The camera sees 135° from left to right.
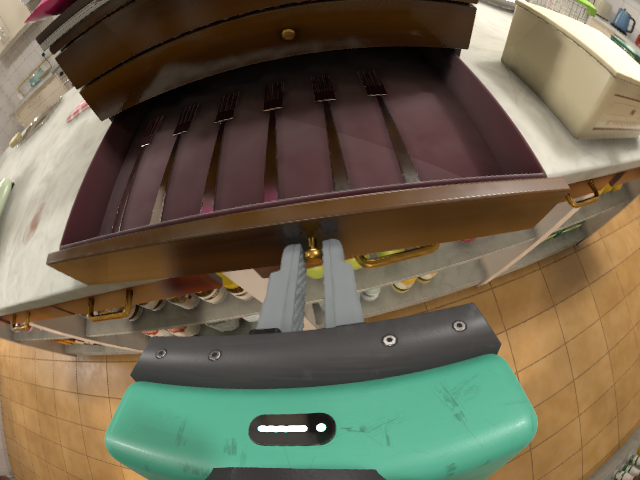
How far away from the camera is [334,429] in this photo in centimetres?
4.6

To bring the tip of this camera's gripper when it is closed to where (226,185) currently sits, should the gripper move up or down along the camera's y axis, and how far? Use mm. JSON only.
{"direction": "up", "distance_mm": 56}

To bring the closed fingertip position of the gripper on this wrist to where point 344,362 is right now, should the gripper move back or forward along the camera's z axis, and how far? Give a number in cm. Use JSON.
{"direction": "back", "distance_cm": 10.1}

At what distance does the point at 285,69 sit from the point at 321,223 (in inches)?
10.30

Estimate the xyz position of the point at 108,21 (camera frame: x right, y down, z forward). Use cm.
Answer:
(-19.5, -20.1, 13.4)

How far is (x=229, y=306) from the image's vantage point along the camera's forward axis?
2.030 feet

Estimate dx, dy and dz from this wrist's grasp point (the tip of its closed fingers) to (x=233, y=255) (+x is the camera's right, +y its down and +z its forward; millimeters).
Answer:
(-53, 0, 7)

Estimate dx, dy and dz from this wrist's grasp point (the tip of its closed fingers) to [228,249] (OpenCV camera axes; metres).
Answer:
(-0.054, -0.004, -0.002)

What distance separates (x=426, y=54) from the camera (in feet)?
0.909

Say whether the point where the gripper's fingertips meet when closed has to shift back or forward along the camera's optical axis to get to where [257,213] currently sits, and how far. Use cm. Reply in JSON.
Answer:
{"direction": "back", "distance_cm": 1.9}

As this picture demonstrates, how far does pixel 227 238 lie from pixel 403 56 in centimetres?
32.3

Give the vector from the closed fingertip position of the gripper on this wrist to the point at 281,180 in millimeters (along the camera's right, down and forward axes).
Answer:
(-28, -58, 49)

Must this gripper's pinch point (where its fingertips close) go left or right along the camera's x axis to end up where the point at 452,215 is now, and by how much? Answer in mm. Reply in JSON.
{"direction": "right", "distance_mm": 83}

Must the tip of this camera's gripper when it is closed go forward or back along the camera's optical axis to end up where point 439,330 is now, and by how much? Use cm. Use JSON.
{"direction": "back", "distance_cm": 9.7}

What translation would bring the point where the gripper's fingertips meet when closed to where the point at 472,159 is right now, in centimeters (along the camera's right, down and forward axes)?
(13.7, -8.0, 3.9)

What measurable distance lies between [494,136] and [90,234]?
397 mm

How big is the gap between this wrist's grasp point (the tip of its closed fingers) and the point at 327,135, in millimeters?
120

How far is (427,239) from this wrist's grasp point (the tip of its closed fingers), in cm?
8.0

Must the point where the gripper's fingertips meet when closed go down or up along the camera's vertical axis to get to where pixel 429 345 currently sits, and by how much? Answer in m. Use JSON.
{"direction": "down", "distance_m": 0.018}

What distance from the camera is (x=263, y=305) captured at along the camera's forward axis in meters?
0.111
